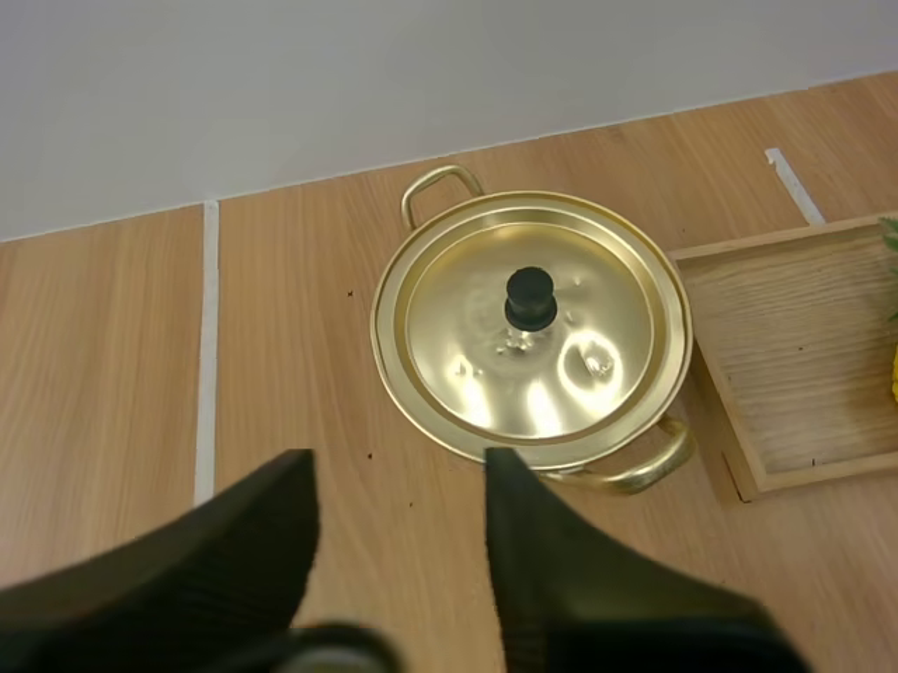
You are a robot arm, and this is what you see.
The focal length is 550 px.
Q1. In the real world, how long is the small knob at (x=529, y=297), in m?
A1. 0.034 m

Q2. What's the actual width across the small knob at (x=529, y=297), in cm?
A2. 2.4 cm

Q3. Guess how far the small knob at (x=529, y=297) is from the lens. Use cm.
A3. 26.7 cm

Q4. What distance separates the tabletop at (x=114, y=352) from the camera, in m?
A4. 0.387 m

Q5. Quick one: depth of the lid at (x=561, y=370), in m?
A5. 0.276 m

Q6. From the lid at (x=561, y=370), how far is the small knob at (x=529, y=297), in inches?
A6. 1.6 in

